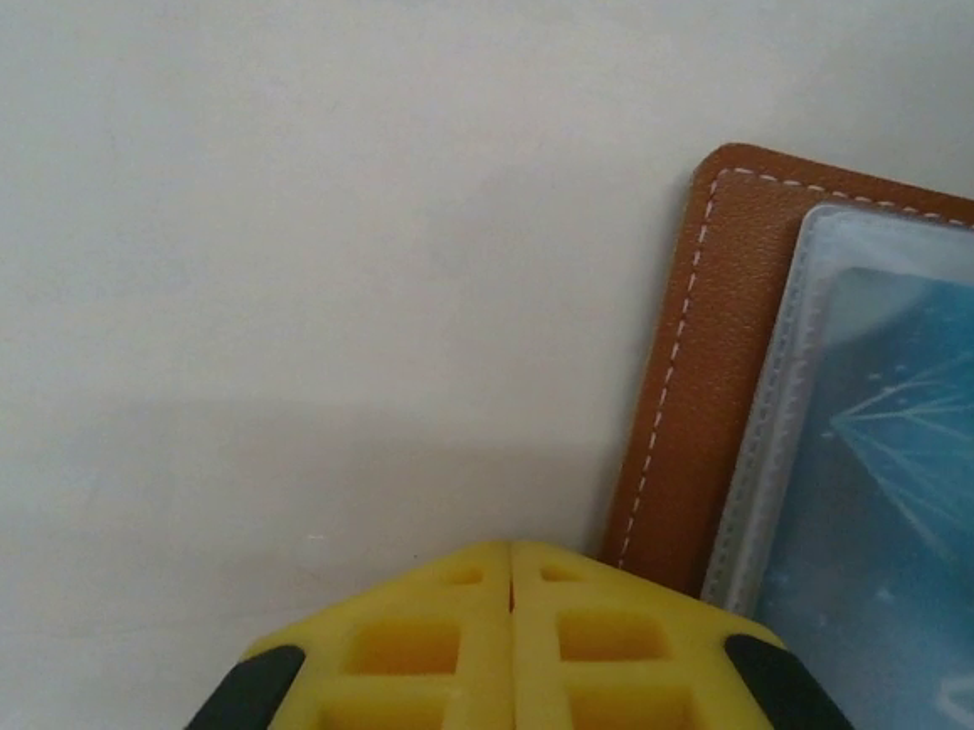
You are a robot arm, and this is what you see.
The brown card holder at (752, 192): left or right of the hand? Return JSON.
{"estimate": "right"}
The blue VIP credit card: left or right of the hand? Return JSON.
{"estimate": "right"}
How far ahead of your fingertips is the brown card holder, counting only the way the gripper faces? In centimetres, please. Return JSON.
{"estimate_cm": 0.9}
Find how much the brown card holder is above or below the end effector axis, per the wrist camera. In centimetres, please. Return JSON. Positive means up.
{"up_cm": 5.2}
